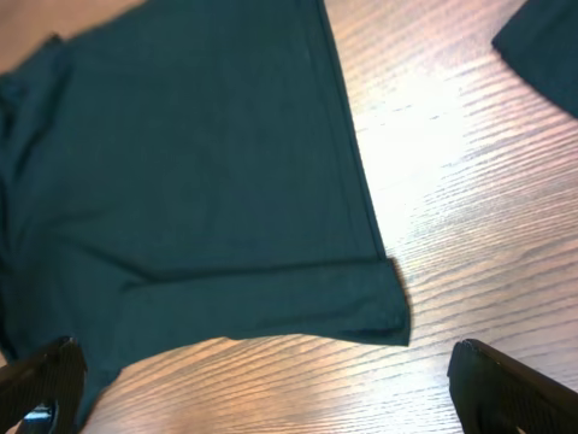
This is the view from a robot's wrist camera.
farther-by point (4, 132) vs point (564, 377):
22.8 centimeters
more distant: point (456, 172) or point (147, 238):
point (147, 238)
point (6, 345) distance from lens:
57.4 centimeters
